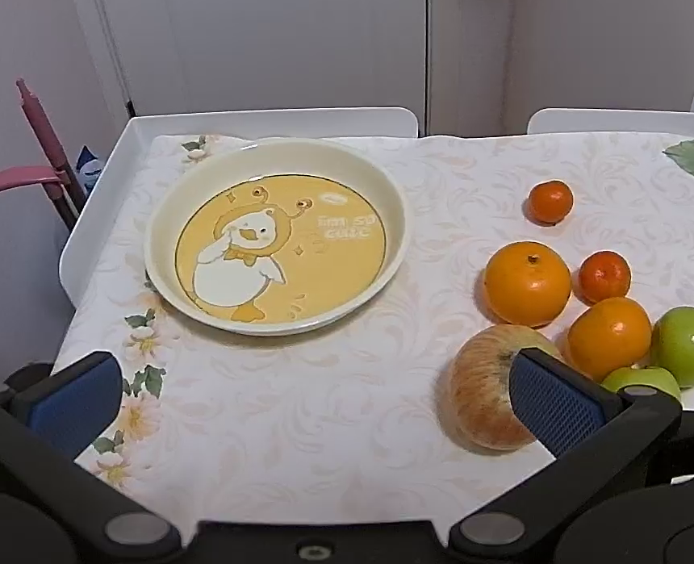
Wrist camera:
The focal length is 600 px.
Query: Estimate the distance between the camera and the surface at column 195, row 464. No need to be exact.
Result: 14 inches
Query: Estimate the distance between the camera and the surface at column 378, row 389. No need to be exact.
Result: 15 inches
Query: Estimate the distance between the camera and the surface at column 577, row 479. No need to be exact.
Result: 3 inches
Query: Estimate the distance between the camera and the surface at column 131, row 137. No need to be exact.
Result: 21 inches
Query: Estimate the distance between the camera and the surface at column 121, row 72. No need to be exact.
Result: 54 inches
Query: Estimate the distance between the camera and the surface at column 477, row 345. No need to be exact.
Result: 13 inches
Query: Could you tell me how far apart the surface at column 378, row 389 and the surface at column 131, row 137 really are? No need to be exact.
Result: 13 inches
Query: How much distance lies between the surface at column 195, row 464 and the surface at column 577, row 479, point to point? No need to be exact.
Result: 13 inches
